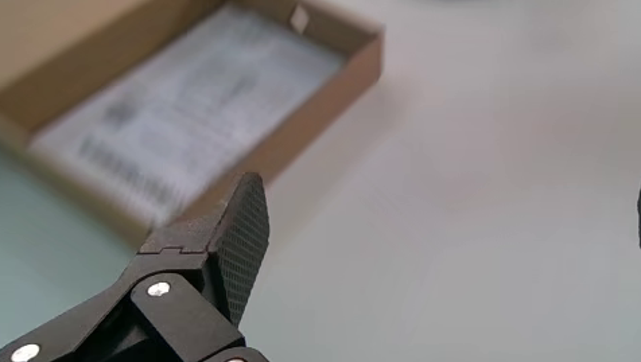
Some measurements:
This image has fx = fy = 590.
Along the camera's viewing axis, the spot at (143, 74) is fifty centimetres out.
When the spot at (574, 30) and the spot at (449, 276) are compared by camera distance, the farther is the spot at (574, 30).
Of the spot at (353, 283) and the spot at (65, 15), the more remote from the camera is the spot at (65, 15).
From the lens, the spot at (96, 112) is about forty-eight centimetres away.
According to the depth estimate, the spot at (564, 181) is forty centimetres from the camera.
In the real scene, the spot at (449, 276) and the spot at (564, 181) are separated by twelve centimetres, point to point.
